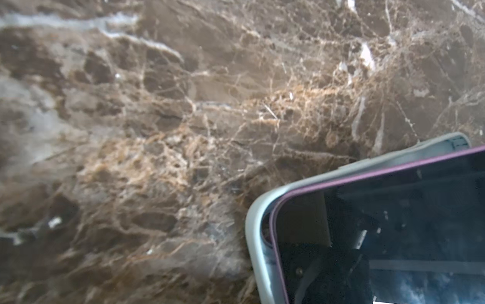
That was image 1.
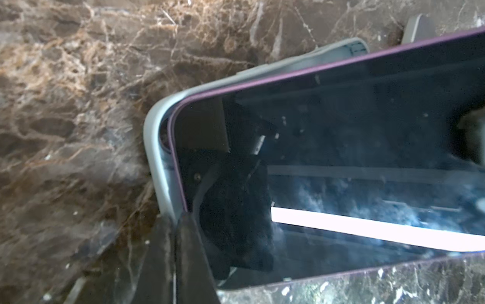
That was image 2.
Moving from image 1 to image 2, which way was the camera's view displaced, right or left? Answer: right
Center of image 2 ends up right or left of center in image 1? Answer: right
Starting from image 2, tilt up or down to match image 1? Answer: up
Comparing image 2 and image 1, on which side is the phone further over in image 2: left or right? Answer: left
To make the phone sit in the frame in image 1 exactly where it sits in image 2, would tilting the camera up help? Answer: no
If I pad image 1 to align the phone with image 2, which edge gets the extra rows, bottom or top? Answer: bottom
